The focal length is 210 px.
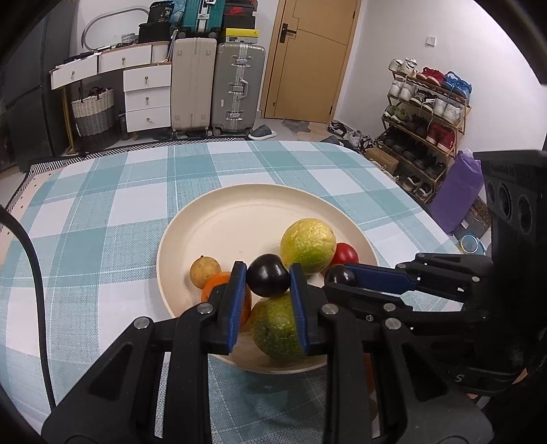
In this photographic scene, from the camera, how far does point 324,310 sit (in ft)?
0.257

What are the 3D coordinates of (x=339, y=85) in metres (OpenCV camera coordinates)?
(0.842, -1.511, 2.044)

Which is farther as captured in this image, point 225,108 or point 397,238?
point 225,108

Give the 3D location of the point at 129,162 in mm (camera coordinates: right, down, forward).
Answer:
(-234, -88, 292)

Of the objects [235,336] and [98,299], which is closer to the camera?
[235,336]

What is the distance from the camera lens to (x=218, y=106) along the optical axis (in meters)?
1.362

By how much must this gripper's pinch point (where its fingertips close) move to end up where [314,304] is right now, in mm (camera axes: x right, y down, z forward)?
(21, 5, -44)

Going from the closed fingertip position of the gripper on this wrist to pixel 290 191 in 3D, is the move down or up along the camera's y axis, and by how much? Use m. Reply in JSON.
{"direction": "up", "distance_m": 0.062}

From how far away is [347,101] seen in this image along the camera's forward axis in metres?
2.076

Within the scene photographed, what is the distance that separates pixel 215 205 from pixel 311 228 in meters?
0.108

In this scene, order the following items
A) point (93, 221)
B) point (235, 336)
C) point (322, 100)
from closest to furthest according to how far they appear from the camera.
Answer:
1. point (235, 336)
2. point (93, 221)
3. point (322, 100)

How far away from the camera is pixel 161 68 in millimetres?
1010

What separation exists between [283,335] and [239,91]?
154.5 cm

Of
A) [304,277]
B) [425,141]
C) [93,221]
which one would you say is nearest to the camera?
[304,277]

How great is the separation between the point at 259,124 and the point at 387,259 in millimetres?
1898

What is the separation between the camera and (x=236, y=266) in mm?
115

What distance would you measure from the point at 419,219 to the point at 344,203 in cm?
16.1

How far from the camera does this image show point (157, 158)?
310 millimetres

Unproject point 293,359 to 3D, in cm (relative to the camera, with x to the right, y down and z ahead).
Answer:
(1.6, 9.2, 10.8)

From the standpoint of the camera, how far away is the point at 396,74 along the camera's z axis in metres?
1.230

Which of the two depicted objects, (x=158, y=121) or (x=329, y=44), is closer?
(x=158, y=121)

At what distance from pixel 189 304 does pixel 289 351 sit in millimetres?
85

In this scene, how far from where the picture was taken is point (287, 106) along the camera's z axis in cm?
205.9

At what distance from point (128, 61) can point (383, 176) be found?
5.100ft

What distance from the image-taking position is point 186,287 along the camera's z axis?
15.6cm

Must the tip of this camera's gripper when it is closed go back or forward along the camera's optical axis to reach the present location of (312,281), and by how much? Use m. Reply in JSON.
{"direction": "forward", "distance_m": 0.054}

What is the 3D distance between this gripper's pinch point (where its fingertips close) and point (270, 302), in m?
0.022
